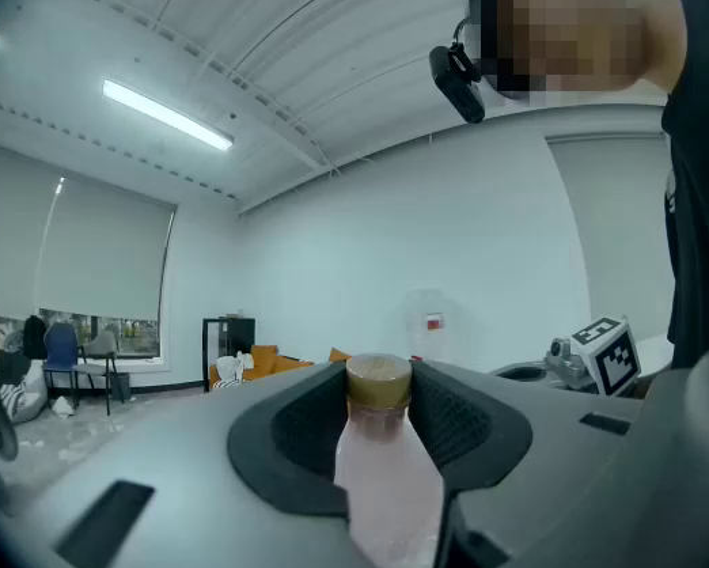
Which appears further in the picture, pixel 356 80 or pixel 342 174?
pixel 342 174

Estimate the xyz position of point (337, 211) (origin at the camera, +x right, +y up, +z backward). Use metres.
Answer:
(-0.199, 0.815, -2.210)

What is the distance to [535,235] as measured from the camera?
1.14 m

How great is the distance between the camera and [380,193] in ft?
6.28

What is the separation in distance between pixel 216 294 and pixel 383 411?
376.0 cm

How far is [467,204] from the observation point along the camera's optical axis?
1.45m

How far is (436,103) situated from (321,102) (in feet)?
3.48

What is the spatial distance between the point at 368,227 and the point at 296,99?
4.570ft

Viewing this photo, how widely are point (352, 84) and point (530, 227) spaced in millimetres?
1842

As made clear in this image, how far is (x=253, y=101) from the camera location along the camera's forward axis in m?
1.32

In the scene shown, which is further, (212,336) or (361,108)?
(212,336)

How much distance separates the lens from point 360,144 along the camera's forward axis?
1.86m

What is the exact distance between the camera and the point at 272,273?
108.33 inches

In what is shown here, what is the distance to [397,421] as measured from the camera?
0.09m

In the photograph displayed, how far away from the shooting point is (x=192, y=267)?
9.072 ft

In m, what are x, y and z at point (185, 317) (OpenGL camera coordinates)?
(-2.544, -0.543, -2.655)

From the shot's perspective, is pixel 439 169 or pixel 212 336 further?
pixel 212 336

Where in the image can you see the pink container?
(385,478)
